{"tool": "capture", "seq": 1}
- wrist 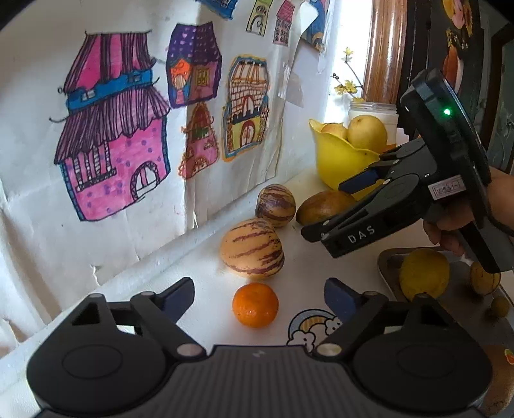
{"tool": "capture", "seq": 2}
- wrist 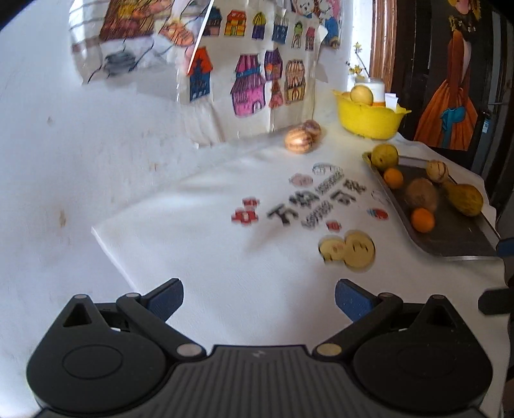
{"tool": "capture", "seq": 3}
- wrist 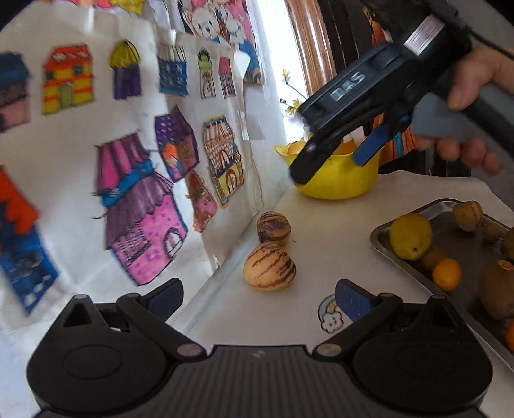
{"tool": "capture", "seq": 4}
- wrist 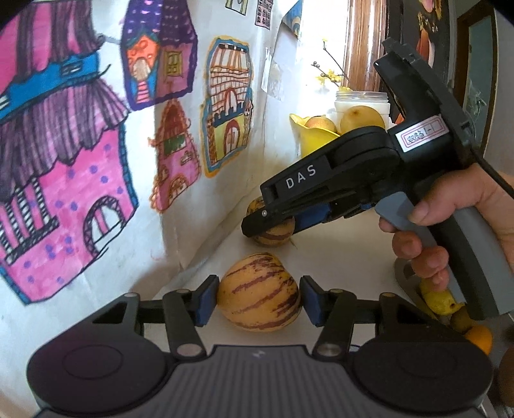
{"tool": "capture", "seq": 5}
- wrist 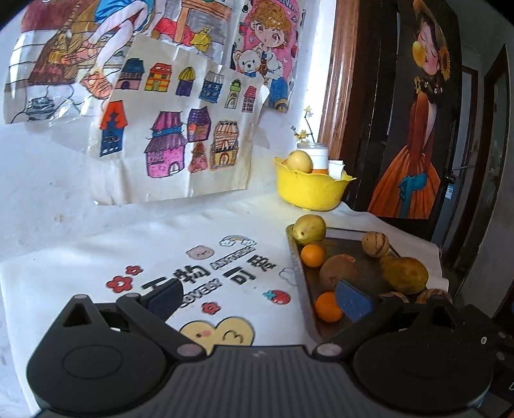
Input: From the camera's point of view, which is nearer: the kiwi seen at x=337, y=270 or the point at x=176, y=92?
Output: I'd say the kiwi seen at x=337, y=270.
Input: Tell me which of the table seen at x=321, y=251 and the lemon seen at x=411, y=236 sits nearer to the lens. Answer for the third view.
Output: Should be the lemon.
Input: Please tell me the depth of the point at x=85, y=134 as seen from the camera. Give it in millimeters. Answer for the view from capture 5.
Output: The camera is 246 millimetres from the point at x=85, y=134.
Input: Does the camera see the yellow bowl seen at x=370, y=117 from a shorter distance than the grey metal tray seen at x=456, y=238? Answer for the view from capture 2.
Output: No.
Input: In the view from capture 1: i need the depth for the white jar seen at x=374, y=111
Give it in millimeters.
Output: 290 millimetres, roughly.
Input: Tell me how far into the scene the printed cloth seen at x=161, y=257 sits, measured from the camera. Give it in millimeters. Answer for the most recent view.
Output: 293 millimetres.
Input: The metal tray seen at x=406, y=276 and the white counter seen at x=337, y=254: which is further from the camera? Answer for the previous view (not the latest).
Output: The white counter is the more distant one.
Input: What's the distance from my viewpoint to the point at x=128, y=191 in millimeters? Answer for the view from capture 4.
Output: It's 97 millimetres away.
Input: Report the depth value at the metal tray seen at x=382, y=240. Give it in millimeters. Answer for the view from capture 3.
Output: It's 279 millimetres away.
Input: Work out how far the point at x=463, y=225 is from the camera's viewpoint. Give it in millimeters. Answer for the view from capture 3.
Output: Somewhere near 237 millimetres.
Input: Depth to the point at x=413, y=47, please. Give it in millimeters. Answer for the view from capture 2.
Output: Looks like 562 millimetres.
